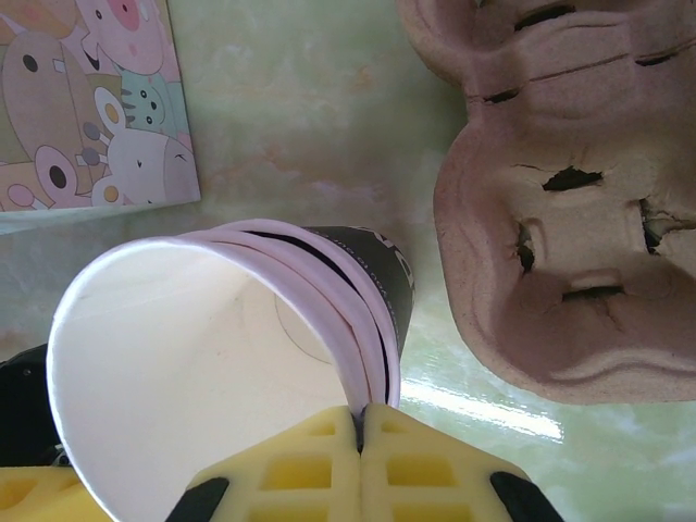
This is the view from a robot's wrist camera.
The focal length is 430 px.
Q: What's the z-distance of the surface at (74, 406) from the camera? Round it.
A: 0.11 m.
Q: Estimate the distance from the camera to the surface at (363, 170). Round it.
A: 0.22 m.
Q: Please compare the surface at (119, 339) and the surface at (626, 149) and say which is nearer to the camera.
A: The surface at (119, 339).
